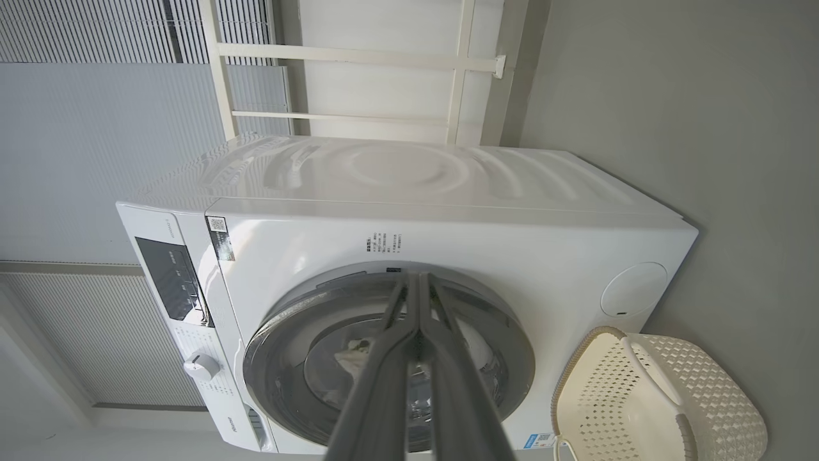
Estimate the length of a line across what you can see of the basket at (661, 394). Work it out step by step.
Actual size ≈ 28.3 cm
Edges: (555, 394), (743, 394)
Size in pixels = 743 − 555 = 188 px
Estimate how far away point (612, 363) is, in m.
0.534
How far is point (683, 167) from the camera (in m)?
0.467
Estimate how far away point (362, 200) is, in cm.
42.3
